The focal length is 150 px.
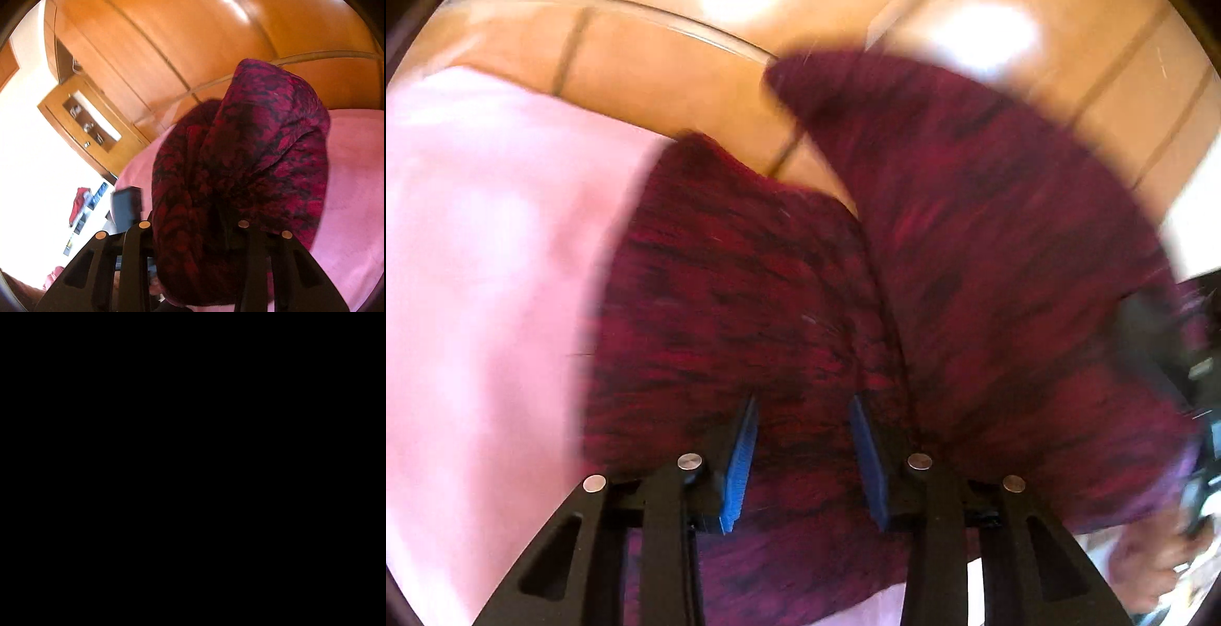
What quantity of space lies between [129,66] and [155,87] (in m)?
0.20

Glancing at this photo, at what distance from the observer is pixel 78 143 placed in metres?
1.77

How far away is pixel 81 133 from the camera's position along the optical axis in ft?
6.00

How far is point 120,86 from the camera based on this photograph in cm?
81.3

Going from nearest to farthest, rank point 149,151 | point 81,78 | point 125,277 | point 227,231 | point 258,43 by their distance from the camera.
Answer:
point 125,277, point 227,231, point 258,43, point 149,151, point 81,78

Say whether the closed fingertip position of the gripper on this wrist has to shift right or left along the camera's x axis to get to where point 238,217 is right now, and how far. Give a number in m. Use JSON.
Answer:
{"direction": "right", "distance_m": 0.030}

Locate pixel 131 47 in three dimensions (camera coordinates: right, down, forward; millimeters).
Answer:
(-292, -546, 523)

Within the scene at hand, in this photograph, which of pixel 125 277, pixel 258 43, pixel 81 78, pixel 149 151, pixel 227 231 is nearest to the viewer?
pixel 125 277

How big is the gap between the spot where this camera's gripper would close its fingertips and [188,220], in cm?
4.5

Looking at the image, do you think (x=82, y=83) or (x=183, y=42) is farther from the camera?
(x=82, y=83)

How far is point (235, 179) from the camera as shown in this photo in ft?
0.39

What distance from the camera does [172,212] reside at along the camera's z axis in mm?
87

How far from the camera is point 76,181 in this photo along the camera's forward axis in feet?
5.84

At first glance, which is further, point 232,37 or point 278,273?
point 232,37

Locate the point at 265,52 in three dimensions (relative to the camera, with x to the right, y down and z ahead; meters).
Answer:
(0.222, -0.328, 0.320)

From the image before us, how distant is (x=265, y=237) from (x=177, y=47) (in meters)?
0.61

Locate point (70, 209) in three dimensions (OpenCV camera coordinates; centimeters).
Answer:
(-188.4, 76.3, 165.0)

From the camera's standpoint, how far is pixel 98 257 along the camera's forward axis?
5.4 centimetres

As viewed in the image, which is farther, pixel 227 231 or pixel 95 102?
pixel 95 102

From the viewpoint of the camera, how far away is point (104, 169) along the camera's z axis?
6.751ft

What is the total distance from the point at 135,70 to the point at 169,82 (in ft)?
0.75

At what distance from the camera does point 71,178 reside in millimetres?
1730

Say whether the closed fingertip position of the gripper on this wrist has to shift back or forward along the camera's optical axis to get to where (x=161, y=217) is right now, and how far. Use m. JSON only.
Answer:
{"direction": "back", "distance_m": 0.044}

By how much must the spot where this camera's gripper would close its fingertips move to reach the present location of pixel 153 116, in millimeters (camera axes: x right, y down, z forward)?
(-247, -318, 781)

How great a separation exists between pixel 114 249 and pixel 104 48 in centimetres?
99.2

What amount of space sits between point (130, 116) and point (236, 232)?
118.6 cm
